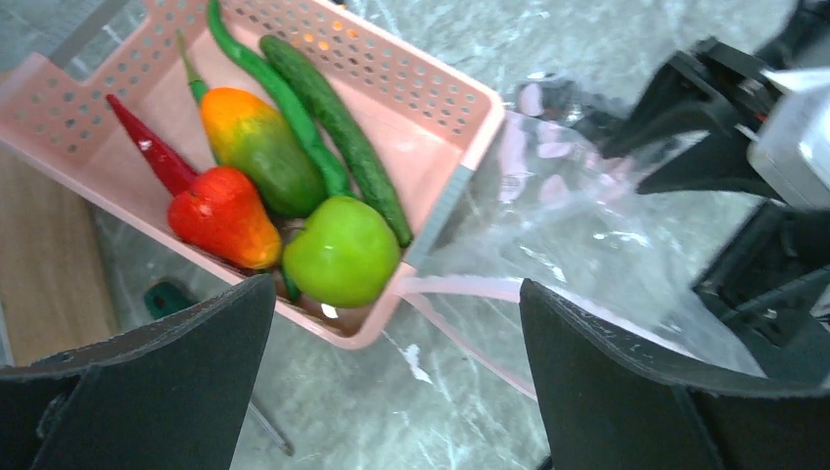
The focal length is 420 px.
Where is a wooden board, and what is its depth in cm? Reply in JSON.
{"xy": [59, 315], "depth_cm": 30.7}
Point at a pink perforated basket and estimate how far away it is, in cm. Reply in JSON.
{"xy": [428, 113], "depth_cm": 36.5}
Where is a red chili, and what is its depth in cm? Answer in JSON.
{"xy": [174, 171], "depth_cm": 32.6}
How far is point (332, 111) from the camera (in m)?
0.347
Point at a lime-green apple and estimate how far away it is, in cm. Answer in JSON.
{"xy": [341, 257], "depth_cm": 27.3}
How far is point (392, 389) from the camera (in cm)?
32.8
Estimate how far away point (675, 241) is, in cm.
38.3
